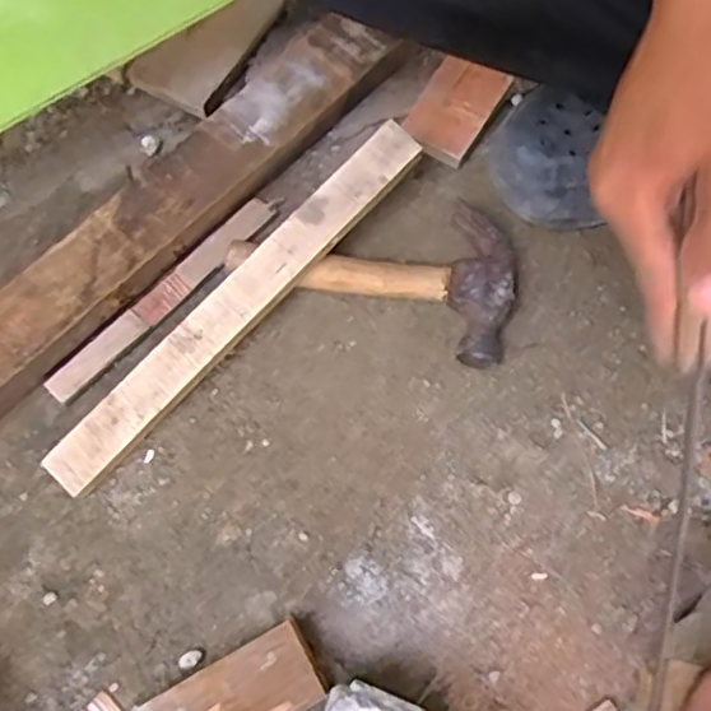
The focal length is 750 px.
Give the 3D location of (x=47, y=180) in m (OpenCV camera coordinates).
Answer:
(-0.258, -0.147, 0.628)

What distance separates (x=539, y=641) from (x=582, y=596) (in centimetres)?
4.3

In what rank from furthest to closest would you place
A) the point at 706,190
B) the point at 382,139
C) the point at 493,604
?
the point at 382,139 > the point at 493,604 > the point at 706,190

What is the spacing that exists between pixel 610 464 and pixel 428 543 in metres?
0.144

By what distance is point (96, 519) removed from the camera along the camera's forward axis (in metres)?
0.532

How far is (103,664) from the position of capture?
50.0cm

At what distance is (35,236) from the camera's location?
0.607 m

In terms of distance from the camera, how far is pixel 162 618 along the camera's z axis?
0.508 m

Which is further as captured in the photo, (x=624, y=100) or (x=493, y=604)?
(x=493, y=604)

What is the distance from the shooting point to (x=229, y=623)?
505mm

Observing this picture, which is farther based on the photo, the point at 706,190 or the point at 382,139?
the point at 382,139

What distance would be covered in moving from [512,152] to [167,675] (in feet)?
1.461

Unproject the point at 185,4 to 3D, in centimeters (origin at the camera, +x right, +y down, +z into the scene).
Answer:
(-12.9, -26.5, 56.7)

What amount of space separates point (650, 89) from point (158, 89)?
459 mm

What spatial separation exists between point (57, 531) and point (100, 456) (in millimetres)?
62

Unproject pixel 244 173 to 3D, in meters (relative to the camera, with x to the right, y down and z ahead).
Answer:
(-0.087, -0.141, 0.584)

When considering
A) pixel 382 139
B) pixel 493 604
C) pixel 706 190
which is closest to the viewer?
pixel 706 190

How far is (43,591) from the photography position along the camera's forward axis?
0.515 metres

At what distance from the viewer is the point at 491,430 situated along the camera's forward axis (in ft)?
1.807

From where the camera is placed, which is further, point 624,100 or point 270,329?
point 270,329

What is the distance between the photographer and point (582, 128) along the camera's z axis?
0.569 m

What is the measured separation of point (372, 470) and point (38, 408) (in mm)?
252

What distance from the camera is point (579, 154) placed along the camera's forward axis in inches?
21.94
